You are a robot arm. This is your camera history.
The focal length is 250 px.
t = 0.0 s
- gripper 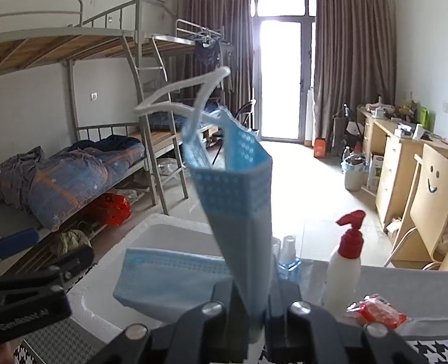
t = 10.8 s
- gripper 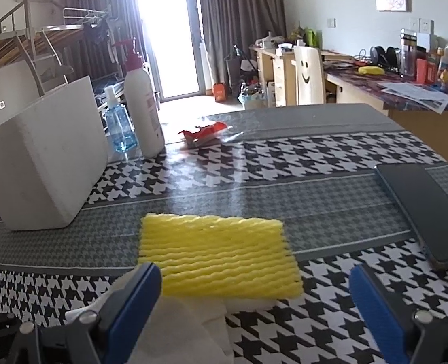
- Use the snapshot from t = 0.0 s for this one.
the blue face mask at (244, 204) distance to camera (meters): 0.06
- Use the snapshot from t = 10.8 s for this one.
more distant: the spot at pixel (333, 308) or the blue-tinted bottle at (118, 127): blue-tinted bottle at (118, 127)
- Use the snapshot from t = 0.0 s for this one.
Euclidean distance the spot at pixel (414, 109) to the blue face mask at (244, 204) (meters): 2.93
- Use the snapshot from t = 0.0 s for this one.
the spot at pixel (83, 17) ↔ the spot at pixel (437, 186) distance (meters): 3.38
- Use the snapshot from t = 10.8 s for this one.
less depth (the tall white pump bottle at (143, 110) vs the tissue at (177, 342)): tissue
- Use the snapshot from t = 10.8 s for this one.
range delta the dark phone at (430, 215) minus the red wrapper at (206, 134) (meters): -0.22
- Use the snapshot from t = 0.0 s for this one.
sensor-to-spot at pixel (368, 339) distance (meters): 0.06
